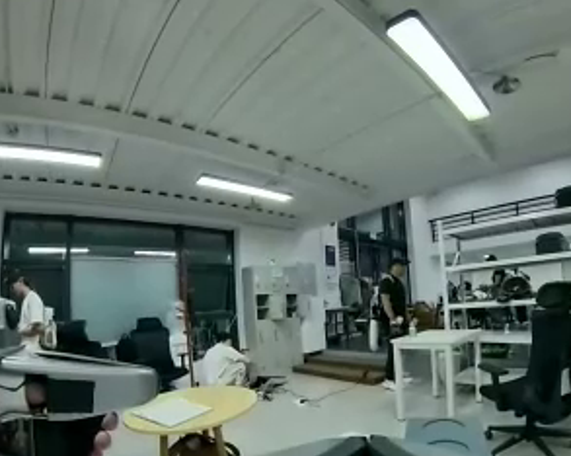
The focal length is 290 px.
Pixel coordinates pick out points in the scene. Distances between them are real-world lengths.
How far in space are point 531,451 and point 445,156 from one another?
11.183ft

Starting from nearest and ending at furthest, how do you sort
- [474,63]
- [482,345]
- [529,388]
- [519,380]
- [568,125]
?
[529,388], [519,380], [474,63], [568,125], [482,345]

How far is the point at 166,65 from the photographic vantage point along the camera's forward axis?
7.362ft

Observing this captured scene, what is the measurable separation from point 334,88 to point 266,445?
308.7cm

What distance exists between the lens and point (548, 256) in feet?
6.680

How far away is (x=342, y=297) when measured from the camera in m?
6.172

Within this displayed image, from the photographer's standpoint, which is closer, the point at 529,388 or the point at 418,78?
the point at 529,388

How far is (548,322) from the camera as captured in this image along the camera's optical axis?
1136 mm

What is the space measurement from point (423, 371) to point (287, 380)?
81.42 inches

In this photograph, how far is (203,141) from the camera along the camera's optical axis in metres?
3.168

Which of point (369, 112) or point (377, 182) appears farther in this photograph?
point (377, 182)

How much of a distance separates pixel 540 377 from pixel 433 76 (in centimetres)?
201.2

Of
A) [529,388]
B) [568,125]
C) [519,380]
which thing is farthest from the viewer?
[568,125]

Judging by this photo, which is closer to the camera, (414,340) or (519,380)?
(519,380)

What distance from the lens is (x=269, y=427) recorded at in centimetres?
246.4

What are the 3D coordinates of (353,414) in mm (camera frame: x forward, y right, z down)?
(2513, 610, 1857)

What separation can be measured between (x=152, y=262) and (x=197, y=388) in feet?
12.392

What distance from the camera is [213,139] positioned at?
3233 mm

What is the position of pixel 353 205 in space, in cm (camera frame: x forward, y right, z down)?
(494.3, 112.3, -39.9)

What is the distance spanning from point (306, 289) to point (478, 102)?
13.852 ft

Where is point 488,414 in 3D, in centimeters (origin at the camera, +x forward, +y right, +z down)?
(181.0, 172.3, 159.9)

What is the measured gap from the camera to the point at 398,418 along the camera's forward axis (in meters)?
2.124

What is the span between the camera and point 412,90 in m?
2.405
